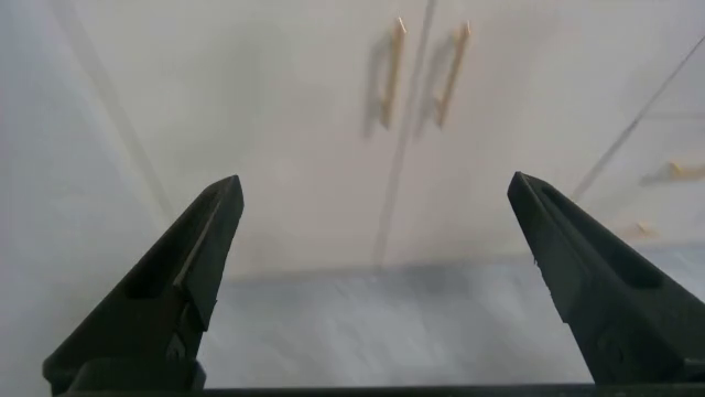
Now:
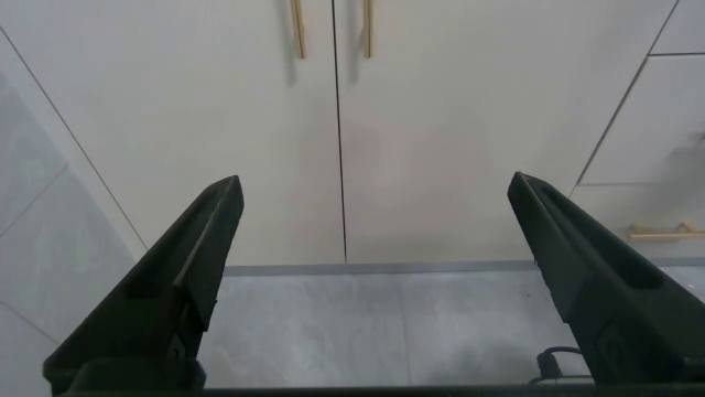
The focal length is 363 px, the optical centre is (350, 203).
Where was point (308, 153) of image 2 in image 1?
[366, 186]
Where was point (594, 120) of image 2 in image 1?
[587, 157]
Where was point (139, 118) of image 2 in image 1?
[224, 164]
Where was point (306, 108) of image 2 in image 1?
[374, 155]
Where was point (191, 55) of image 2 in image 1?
[286, 118]
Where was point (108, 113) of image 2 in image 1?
[196, 160]
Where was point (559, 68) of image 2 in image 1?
[571, 125]
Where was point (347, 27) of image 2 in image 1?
[423, 99]
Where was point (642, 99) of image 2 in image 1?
[623, 143]
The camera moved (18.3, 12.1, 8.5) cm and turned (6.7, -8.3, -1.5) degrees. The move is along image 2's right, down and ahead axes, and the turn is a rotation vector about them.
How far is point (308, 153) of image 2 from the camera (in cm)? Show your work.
Match in image 1: (366, 186)
Lens distortion: small
Corrected for the turn = (366, 186) rotated by (-6.7, 8.3, 1.5) degrees = (419, 230)
Disparity in x = 419 - 308 = 111 px
Pixels from centre = 419 - 350 = 69 px
Depth = (focal length * move right - pixels from centre * move ahead) / disparity = (363 * 18.3 - 69 * 8.5) / 111 = (6642.9 - 586.5) / 111 = 6056.4 / 111 = 54.6 cm
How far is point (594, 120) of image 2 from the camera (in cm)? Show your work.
Match in image 1: (587, 157)
Lens distortion: small
Corrected for the turn = (587, 157) rotated by (-6.7, 8.3, 1.5) degrees = (669, 205)
Disparity in y = 205 - 120 = 85 px
Pixels from centre = 205 - 203 = 2 px
Depth = (focal length * move down - pixels from centre * move ahead) / disparity = (363 * 12.1 - 2 * 8.5) / 85 = (4392.3 - 17) / 85 = 4375.3 / 85 = 51.5 cm
